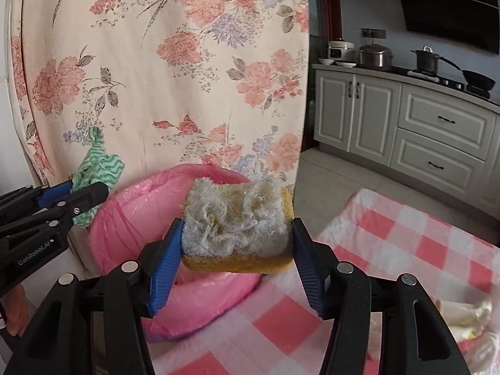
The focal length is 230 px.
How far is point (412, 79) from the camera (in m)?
1.07
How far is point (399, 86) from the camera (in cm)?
117.2
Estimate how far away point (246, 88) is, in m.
0.50
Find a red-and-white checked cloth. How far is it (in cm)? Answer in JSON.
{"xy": [263, 352], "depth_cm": 17.4}
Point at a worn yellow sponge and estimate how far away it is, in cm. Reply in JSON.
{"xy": [236, 227], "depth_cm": 11.1}
